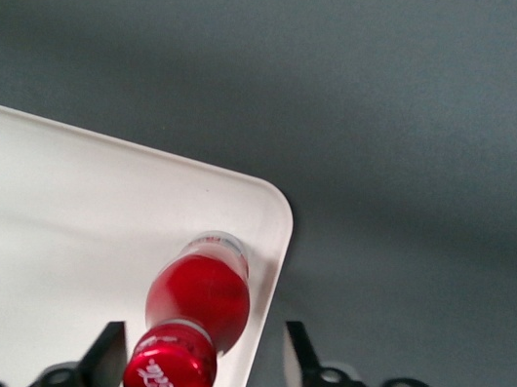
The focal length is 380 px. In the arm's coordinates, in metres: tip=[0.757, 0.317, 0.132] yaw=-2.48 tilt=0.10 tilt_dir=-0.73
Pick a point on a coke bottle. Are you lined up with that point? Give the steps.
Coke bottle: pixel (198, 311)
Where the gripper would land: (200, 337)
Gap right in the image ≈ -0.003 m
Gap up in the image ≈ 0.006 m
Image right, in the arm's axes = (cos(yaw), sin(yaw)) = (cos(-2.48), sin(-2.48)) = (-0.789, -0.614)
Image up, in the arm's axes = (-sin(yaw), cos(yaw)) = (0.614, -0.789)
Move = gap right × image right + gap up × image up = -0.003 × (-0.789, -0.614) + 0.006 × (0.614, -0.789) = (0.006, -0.003) m
Goal = tip + move = (0.757, 0.317) + (0.006, -0.003) = (0.763, 0.314) m
Distance to move = √(0.006² + (-0.003)²) = 0.007 m
Lined up (within 0.02 m)? 0.007 < 0.02, so yes
